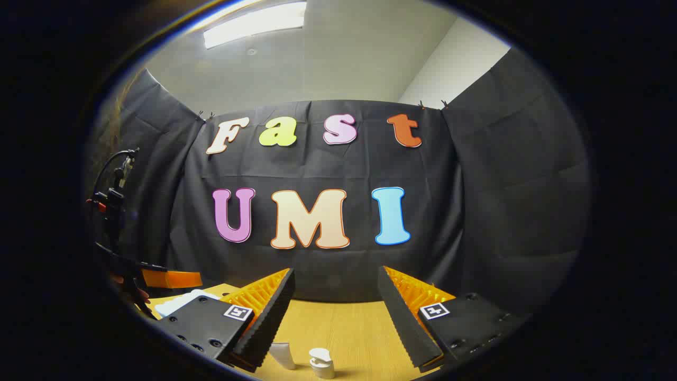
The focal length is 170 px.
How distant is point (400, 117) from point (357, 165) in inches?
21.51

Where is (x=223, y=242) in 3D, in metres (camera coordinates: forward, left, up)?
(0.733, 0.632, -0.289)

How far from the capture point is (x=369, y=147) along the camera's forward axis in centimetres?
91.5

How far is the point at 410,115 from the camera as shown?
992 mm

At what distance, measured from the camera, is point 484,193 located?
63.7 cm

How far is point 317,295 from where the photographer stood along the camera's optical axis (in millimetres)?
699

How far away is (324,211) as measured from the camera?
2.619 feet

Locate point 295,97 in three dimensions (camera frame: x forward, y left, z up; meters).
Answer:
(2.254, 0.711, 1.824)

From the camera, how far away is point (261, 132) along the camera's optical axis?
944 millimetres

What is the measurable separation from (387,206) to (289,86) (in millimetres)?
2489

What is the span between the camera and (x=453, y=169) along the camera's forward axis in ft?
2.755

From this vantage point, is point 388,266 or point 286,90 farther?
point 286,90

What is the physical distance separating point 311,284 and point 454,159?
1148 millimetres

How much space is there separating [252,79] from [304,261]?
2764 millimetres

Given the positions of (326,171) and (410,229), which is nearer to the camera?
(410,229)

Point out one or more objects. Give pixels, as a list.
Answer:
- ceiling light [254, 24]
- suitcase [180, 301]
- small white bottle [321, 363]
- white tube [282, 354]
- counter [349, 328]

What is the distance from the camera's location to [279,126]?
3.188ft

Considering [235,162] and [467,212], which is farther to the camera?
[235,162]
